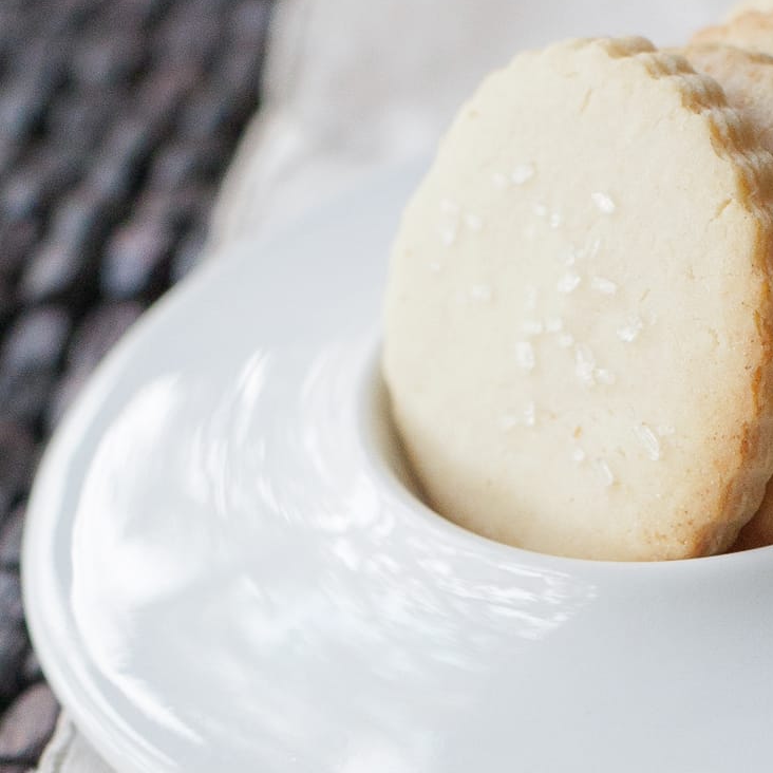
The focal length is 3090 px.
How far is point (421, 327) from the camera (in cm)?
35.1
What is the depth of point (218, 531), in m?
0.35
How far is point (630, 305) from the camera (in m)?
0.33
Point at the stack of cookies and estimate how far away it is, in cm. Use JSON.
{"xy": [724, 269], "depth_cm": 32.0}
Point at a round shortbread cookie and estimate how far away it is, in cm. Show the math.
Location: (595, 312)
Edge pixels: (595, 554), (599, 41)
Size in the image = sqrt((599 - 595)^2 + (554 - 41)^2) = 513 px
Real size: about 5.5 cm
Distance from the camera = focal length * real size / size in the image = 3090 * 5.5 / 513 = 33.1 cm
